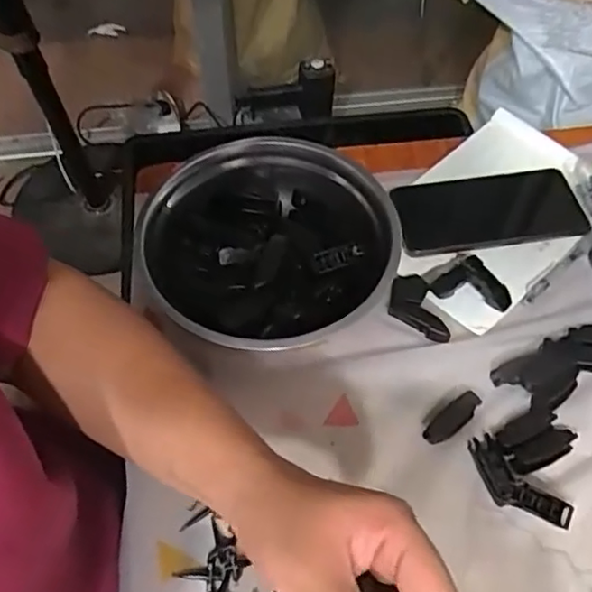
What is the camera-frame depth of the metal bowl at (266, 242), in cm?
49.6
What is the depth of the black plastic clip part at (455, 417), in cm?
44.4
